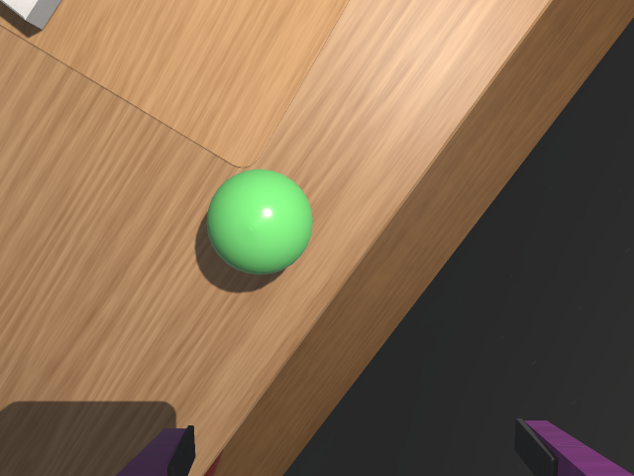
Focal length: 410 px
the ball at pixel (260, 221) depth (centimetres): 19.3
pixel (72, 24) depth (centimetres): 23.4
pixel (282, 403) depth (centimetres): 96.1
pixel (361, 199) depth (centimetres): 24.8
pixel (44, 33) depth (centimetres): 23.4
